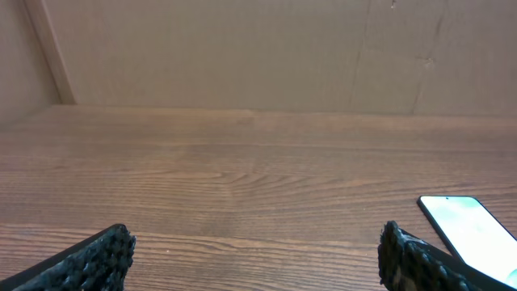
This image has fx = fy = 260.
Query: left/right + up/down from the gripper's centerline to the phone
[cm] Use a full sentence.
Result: In the plane normal to the approach direction, the tool must move to align with the phone by 24.4 centimeters right and 14.8 centimeters down.
